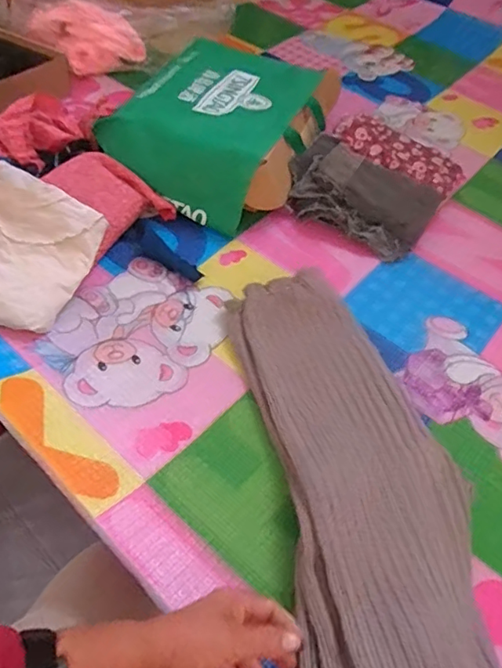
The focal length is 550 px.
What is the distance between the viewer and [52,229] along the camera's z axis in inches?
30.19

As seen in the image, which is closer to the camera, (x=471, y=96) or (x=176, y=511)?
(x=176, y=511)

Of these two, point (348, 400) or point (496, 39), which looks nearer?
point (348, 400)

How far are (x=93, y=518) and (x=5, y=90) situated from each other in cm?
79.2

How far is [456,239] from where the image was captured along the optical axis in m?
0.926

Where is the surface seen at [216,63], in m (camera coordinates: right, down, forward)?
(-0.067, -0.520, 1.032)

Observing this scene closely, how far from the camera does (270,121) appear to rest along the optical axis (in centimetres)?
90.5

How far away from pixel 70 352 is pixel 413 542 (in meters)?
0.462

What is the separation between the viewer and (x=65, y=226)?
0.770 meters

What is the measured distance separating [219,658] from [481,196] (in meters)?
0.906

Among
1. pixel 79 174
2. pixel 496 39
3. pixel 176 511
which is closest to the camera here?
pixel 176 511

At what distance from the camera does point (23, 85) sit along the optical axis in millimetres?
978

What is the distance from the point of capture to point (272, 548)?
1.897ft

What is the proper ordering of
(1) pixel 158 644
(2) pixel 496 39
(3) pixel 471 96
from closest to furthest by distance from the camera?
(1) pixel 158 644
(3) pixel 471 96
(2) pixel 496 39

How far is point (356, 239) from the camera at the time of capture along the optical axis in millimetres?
882

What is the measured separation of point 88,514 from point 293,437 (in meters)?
0.235

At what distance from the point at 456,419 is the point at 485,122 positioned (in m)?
0.797

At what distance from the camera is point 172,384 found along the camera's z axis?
701 mm

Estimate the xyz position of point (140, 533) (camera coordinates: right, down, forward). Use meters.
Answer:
(-0.112, 0.202, 0.562)

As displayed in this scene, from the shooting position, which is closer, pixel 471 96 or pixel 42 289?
pixel 42 289

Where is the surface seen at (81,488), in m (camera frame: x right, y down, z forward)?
(-0.175, 0.160, 0.576)

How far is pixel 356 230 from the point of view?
87.4cm

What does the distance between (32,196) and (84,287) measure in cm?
14.0
